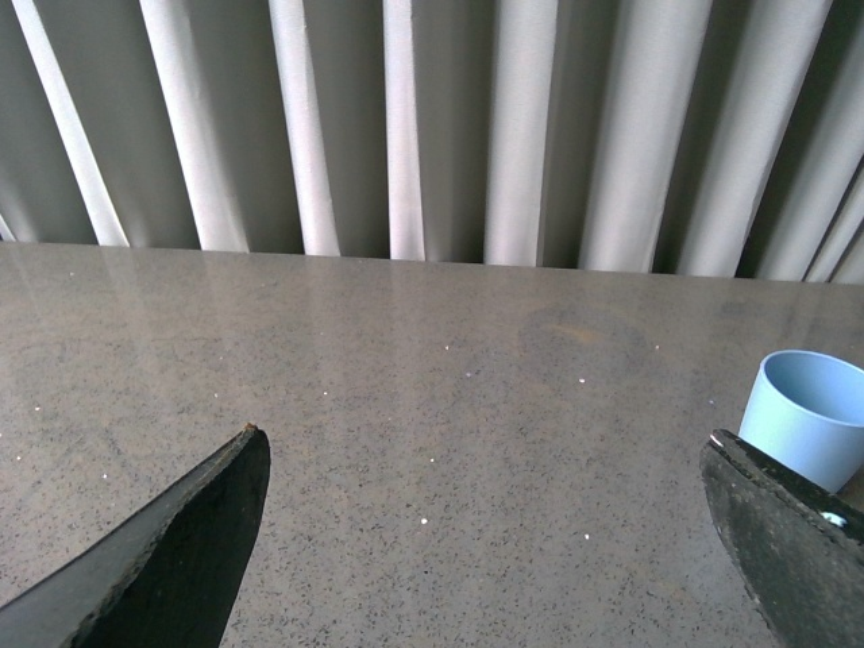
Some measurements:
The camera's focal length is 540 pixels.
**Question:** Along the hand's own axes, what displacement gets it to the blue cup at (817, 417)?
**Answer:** Right 225mm, down 137mm and forward 175mm

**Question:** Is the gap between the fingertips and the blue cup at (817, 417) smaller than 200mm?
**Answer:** No

